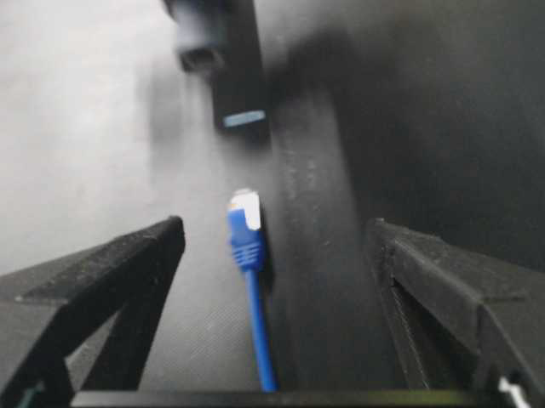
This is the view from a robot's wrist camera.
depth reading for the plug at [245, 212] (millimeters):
219
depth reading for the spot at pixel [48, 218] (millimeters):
250
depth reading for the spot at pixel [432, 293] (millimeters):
101
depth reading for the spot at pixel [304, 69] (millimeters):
274
